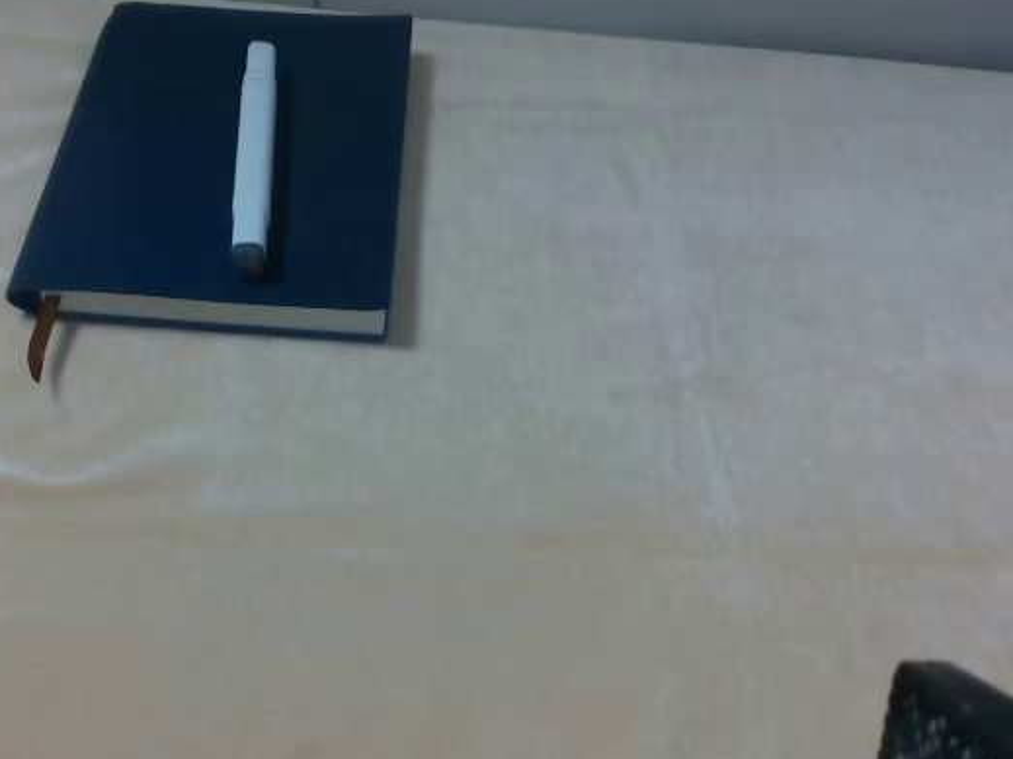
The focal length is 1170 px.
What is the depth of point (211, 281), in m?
0.487
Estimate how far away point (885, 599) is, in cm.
42.8
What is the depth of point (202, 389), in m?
0.476
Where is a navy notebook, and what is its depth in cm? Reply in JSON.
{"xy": [129, 235], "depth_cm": 50.2}
